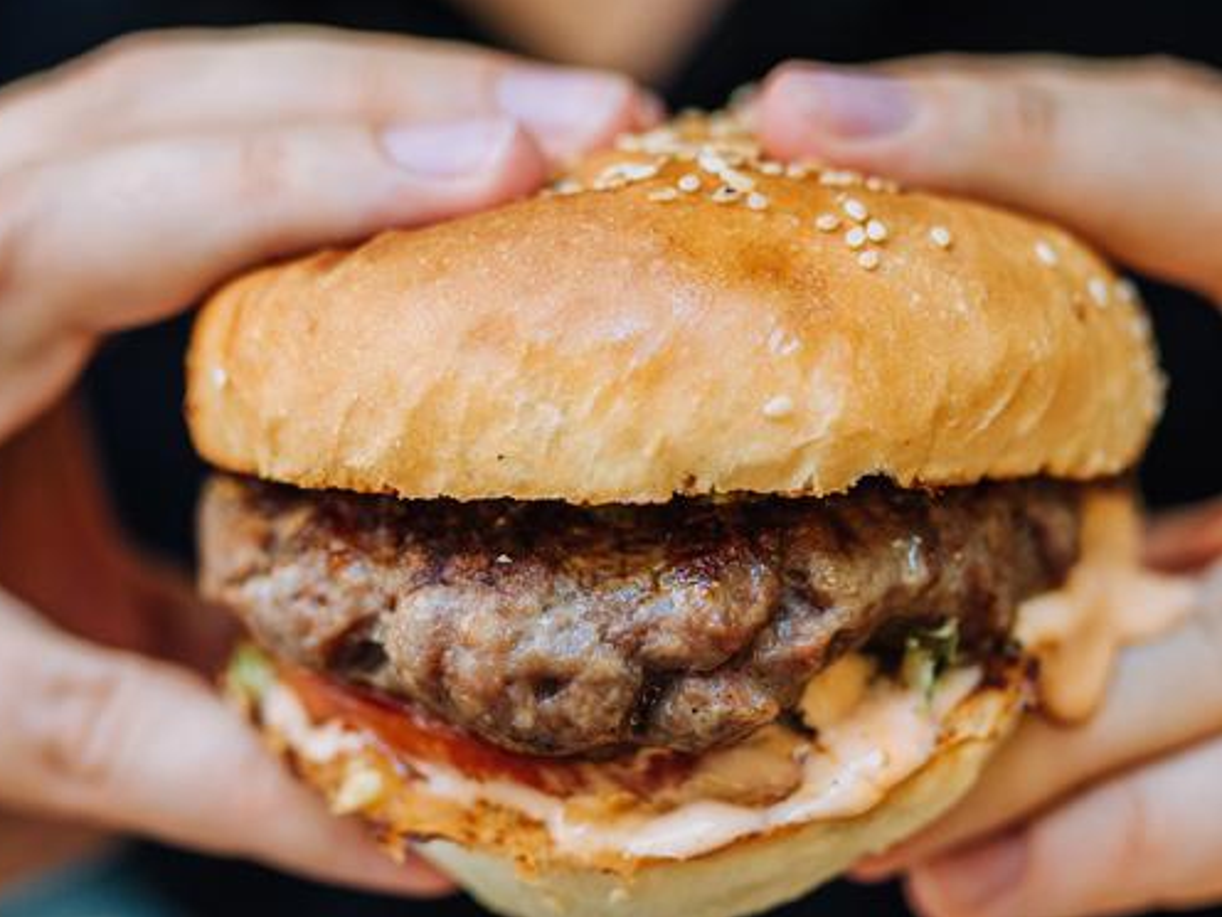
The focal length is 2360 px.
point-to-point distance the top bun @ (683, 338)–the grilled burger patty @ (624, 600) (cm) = 3.1
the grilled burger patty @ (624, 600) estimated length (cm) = 9.1
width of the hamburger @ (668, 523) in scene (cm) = 10.1
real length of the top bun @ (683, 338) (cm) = 9.7
